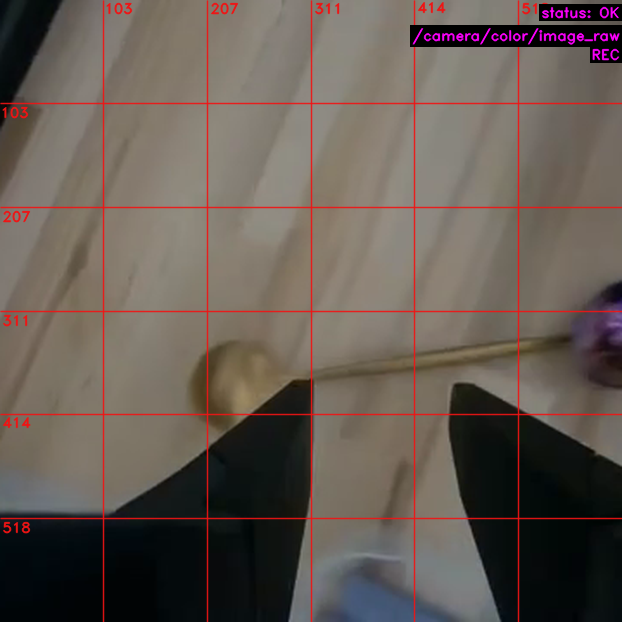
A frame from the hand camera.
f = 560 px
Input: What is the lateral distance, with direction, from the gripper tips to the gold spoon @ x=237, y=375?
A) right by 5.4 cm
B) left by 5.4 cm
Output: B
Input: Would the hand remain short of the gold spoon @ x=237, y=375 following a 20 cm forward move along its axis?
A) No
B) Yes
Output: A
